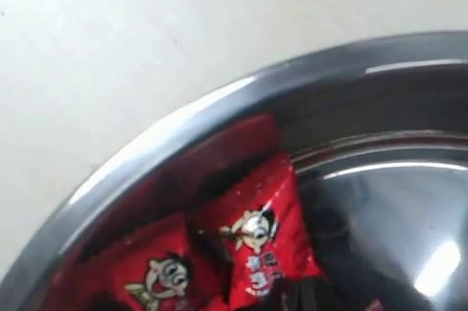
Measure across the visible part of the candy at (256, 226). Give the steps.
Real span: about 2.6 cm
Endpoints: (238, 182), (278, 278)
Span in pixels = sqrt((278 - 238)^2 + (278 - 182)^2) = 104 px
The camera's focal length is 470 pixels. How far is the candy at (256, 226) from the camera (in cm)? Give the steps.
Depth = focal length * real span / span in pixels = 470 * 2.6 / 104 = 11.8 cm
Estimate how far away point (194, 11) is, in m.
0.141
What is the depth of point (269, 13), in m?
0.140
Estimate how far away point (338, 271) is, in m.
0.135
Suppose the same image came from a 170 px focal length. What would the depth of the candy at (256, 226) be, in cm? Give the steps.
Depth = focal length * real span / span in pixels = 170 * 2.6 / 104 = 4.2 cm
